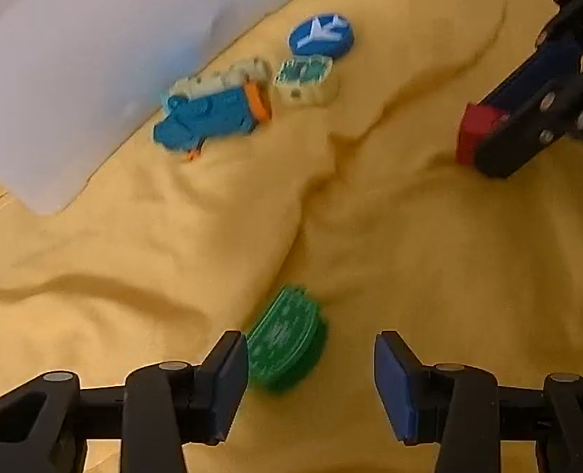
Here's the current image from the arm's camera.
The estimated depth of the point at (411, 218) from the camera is 211 millimeters.
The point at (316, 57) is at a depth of 273 millimeters.
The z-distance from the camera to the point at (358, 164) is 234 millimeters.
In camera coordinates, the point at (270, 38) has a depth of 319 millimeters.
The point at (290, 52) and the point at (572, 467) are 286 millimeters apart.
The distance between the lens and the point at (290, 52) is 304 millimeters.
